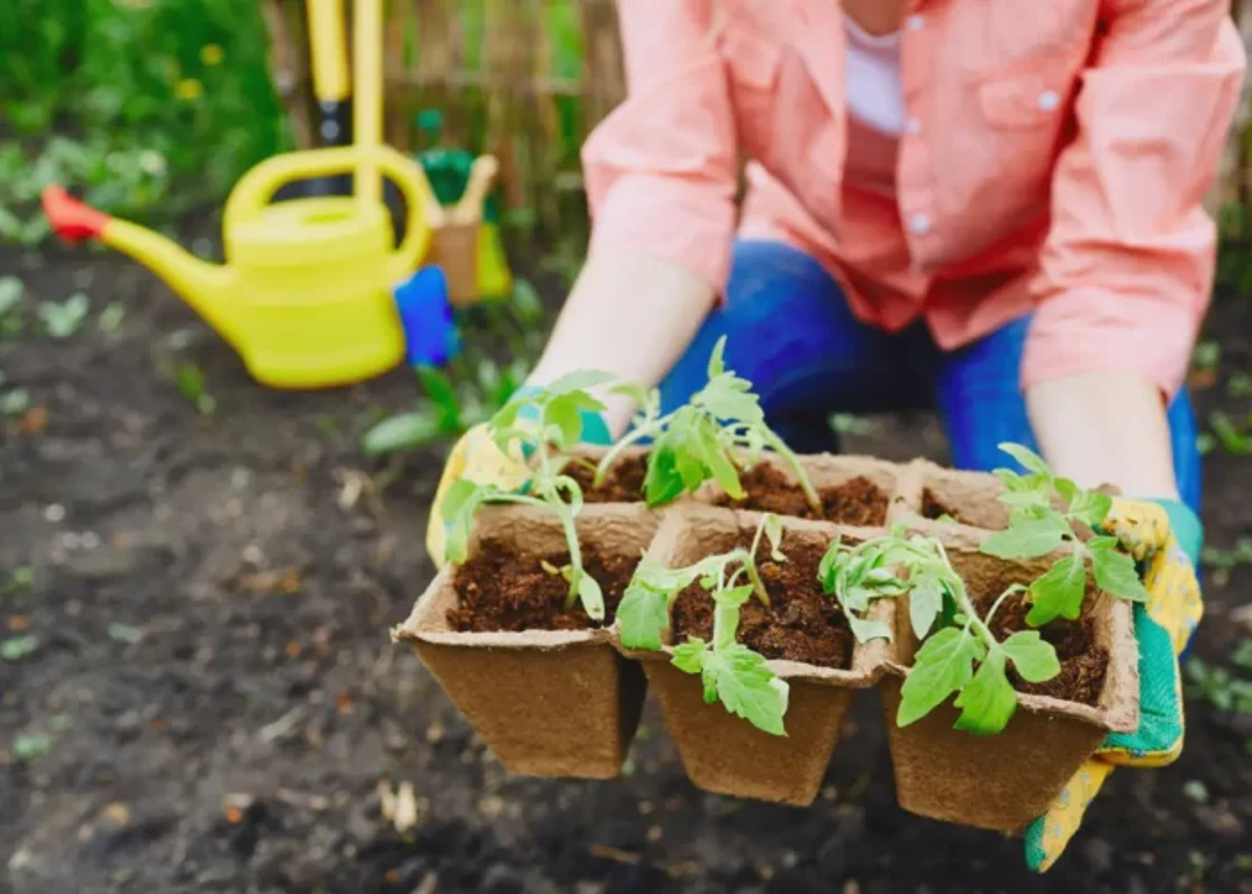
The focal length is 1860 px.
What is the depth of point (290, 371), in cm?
169.1
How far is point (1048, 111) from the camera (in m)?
1.020
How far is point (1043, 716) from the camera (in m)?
0.764
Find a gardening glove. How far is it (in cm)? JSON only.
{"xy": [1159, 664], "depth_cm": 82.4}
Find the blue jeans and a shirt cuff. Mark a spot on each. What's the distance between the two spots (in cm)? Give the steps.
Blue jeans: at (870, 365), depth ≈ 119.9 cm
Shirt cuff: at (1111, 338), depth ≈ 96.6 cm
Gap across the image ≈ 9.5 cm
Depth gap = 119.9 - 96.6 = 23.3 cm
Distance = √(gap across the image² + depth gap²) = √(9.5² + 23.3²) = 25.2 cm
